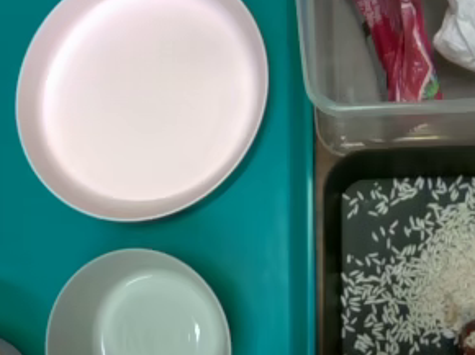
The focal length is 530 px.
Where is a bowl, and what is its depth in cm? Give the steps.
Location: (136, 344)
Edge pixels: (46, 348), (230, 348)
Size in the image = 230 - 46 = 184 px
Actual size ≈ 12.2 cm
Distance = focal length · actual size / size in the image = 530 · 12.2 / 184 = 35.1 cm
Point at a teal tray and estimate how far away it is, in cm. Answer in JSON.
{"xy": [290, 264], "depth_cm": 34.9}
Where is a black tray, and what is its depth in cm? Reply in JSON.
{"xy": [331, 264], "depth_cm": 34.0}
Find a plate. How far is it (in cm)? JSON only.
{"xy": [143, 87], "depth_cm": 38.7}
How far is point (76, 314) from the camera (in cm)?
36.2
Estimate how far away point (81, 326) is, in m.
0.364
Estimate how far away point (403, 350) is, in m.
0.326
